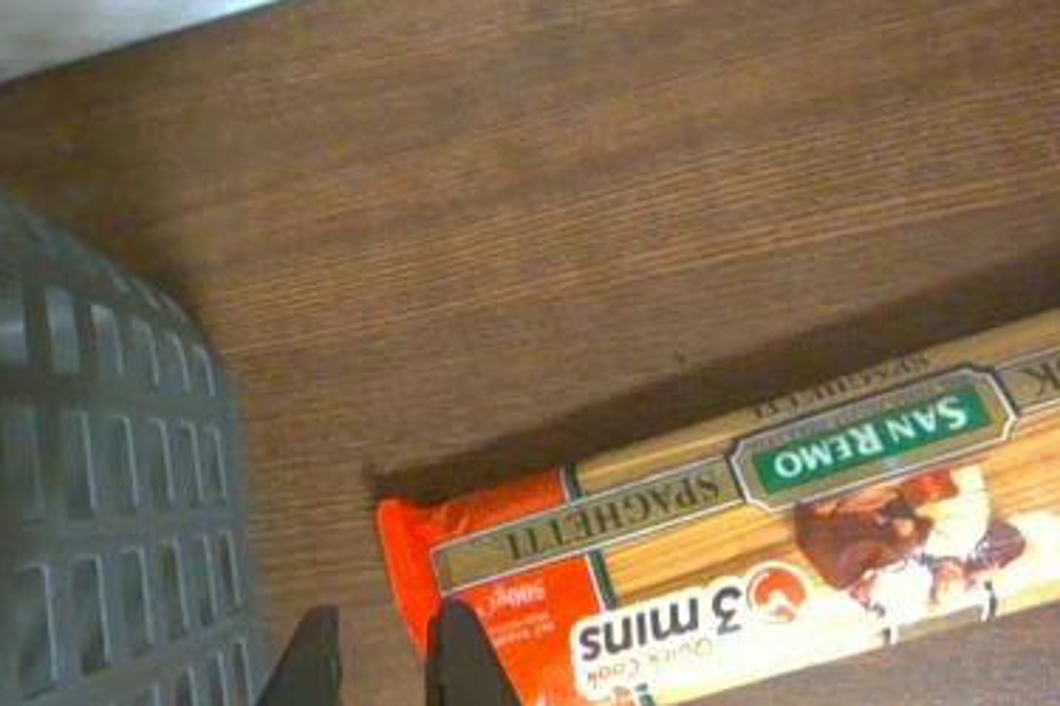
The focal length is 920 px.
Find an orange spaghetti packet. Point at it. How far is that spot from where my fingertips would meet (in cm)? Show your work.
Where the fingertips would meet: at (397, 650), depth ~ 9.5 cm
Orange spaghetti packet: at (1058, 458), depth ~ 25.9 cm
Ahead = object depth - fingertip depth = 25.9 - 9.5 = 16.4 cm
Right of the fingertips ~ 18.8 cm
Down from the fingertips ~ 0.7 cm
Straight-line distance = sqrt(ahead**2 + right**2 + down**2) = sqrt(16.4**2 + 18.8**2 + 0.7**2) = 25.0 cm
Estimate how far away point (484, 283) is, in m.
0.348
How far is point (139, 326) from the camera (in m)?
0.305
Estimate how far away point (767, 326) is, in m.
0.319
